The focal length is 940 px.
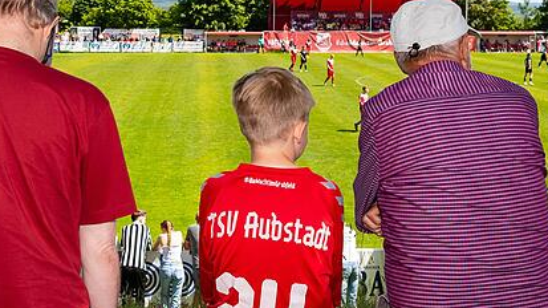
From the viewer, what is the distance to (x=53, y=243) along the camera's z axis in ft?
9.34

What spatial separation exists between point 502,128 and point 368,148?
1.58 ft

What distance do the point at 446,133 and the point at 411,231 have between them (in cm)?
37

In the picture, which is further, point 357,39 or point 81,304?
point 357,39

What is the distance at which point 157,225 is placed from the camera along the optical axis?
706 inches

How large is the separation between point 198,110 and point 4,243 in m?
30.3

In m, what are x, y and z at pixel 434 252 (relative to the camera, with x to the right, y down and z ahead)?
(0.56, 0.35, 3.34)

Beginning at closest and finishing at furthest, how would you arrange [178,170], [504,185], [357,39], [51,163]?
1. [51,163]
2. [504,185]
3. [178,170]
4. [357,39]

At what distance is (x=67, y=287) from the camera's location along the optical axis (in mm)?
2903

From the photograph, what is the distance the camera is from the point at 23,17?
2978 millimetres

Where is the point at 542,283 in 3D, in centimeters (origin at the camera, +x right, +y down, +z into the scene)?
(95, 46, 340)

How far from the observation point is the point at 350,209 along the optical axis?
19.7 m

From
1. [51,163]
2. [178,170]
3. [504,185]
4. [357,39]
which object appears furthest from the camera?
[357,39]

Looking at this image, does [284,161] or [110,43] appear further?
[110,43]

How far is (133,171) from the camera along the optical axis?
74.5 feet

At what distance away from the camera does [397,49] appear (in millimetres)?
3684

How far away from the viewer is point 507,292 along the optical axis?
10.9 feet

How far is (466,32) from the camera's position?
3.67 m

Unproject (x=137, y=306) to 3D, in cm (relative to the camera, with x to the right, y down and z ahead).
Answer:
(-102, 113, 696)

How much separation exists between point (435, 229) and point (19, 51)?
1.54 metres

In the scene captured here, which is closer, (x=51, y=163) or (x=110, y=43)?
(x=51, y=163)

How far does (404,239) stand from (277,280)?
486mm

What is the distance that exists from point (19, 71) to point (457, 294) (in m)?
1.67
